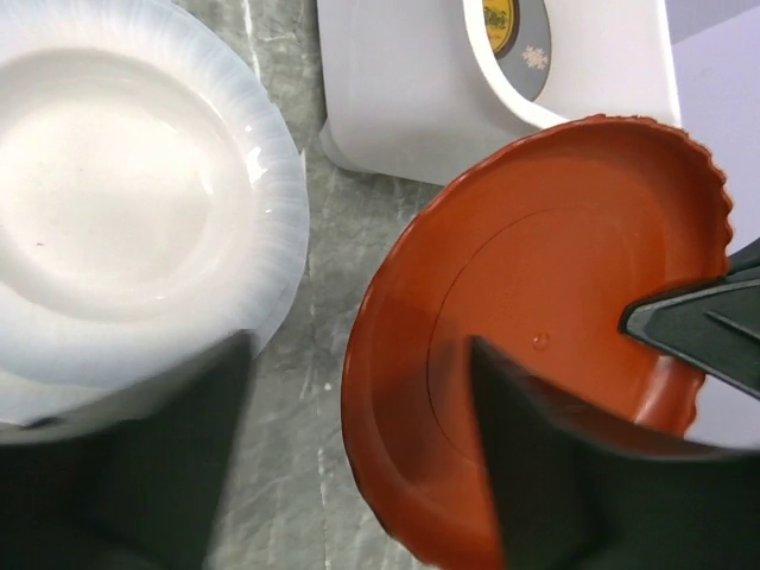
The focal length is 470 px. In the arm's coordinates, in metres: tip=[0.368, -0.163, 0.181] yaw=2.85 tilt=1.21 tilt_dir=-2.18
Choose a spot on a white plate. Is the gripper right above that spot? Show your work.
White plate: pixel (154, 202)
Where the gripper would land: (359, 343)
Error right in the picture ≈ -0.037 m
Error up in the picture ≈ 0.080 m
Picture right, in the arm's axes = (cos(yaw), sin(yaw)) = (cos(2.85), sin(2.85)) = (-0.958, 0.287)
Picture up, in the arm's axes = (-sin(yaw), cos(yaw)) = (-0.287, -0.958)
Move = error right × picture right + error up × picture up = -0.037 × (-0.958, 0.287) + 0.080 × (-0.287, -0.958) = (0.012, -0.087) m
Target = tip + move = (0.368, -0.163) + (0.012, -0.087) = (0.380, -0.250) m
Length of the move = √(0.012² + (-0.087)²) = 0.088 m
Lined up (within 0.02 m)? 0.088 ≥ 0.02, so no
